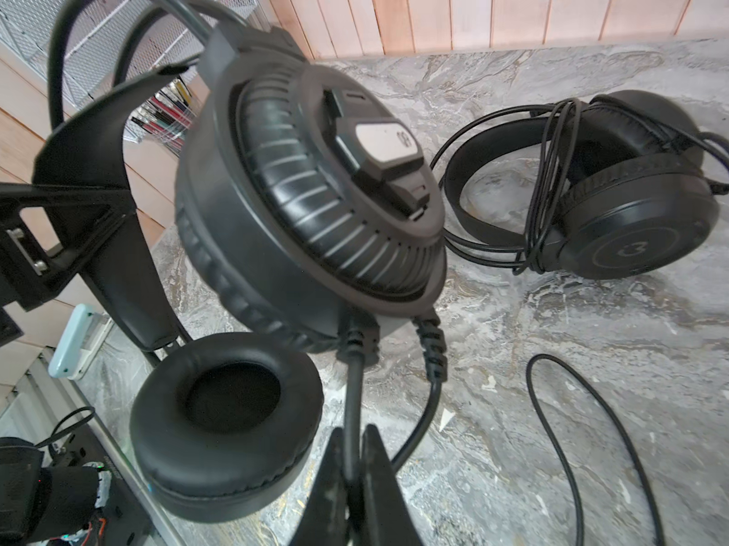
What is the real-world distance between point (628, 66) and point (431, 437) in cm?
46.0

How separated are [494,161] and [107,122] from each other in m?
0.38

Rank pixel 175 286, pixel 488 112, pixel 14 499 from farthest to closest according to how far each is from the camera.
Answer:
1. pixel 175 286
2. pixel 488 112
3. pixel 14 499

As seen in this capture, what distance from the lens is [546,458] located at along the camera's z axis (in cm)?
24.5

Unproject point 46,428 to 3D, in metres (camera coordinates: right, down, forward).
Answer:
(-0.469, 0.215, 0.435)

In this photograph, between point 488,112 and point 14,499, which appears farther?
point 488,112

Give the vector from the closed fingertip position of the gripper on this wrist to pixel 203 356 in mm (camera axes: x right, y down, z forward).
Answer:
(-95, 0, 91)

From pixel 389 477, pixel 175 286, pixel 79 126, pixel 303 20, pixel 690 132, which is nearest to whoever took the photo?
pixel 389 477

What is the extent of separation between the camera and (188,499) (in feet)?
0.45

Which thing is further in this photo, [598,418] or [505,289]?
[505,289]

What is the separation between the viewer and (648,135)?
0.23 m

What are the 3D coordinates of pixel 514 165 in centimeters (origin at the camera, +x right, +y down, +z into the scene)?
(17.7, -12.0, 36.9)

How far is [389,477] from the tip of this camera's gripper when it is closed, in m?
0.03

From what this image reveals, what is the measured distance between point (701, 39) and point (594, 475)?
45.7 cm

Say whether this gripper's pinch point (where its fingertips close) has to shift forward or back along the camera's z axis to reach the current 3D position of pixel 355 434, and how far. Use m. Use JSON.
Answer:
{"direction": "back", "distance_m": 0.018}

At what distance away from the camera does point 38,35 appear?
13.89 inches

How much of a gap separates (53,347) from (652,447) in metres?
0.83

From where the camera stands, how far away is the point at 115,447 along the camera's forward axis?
0.38 m

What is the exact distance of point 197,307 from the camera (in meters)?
0.44

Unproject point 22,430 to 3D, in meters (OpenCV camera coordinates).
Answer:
(-0.525, 0.226, 0.449)

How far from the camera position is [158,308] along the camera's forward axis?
224 mm

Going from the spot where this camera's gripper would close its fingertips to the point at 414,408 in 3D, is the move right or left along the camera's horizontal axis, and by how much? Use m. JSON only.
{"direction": "right", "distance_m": 0.051}

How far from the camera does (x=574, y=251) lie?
246 millimetres

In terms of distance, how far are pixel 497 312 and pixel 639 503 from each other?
15.1 centimetres

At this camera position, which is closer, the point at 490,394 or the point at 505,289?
the point at 490,394

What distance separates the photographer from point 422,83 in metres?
0.49

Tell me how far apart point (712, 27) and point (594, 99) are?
27.4 centimetres
